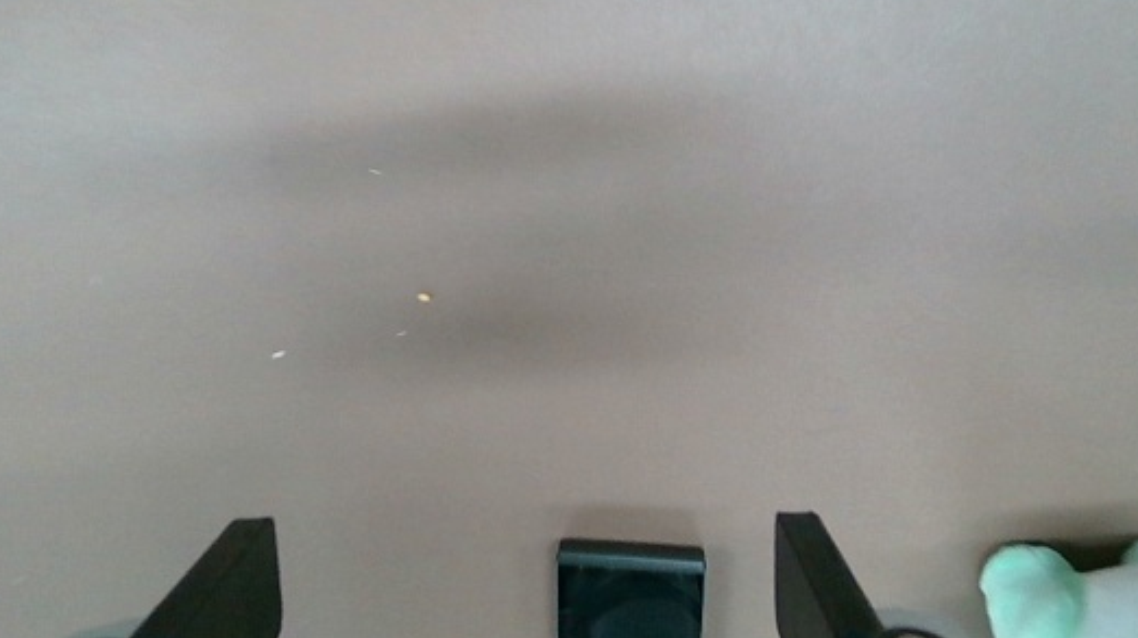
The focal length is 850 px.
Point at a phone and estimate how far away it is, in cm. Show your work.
Pixel: (633, 626)
Edges: (558, 622), (701, 629)
Span in the image = sqrt((701 - 558)**2 + (629 - 622)**2) = 143 px
Physical span ~ 7.0 cm
Depth = focal length * physical span / span in the image = 850 * 7.0 / 143 = 41.6 cm
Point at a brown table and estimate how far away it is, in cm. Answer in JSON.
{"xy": [578, 27], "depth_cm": 36.6}
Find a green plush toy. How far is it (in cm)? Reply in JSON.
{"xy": [1126, 610], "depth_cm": 32.7}
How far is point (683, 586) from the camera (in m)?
0.40
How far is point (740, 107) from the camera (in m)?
0.36
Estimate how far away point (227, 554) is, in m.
0.13
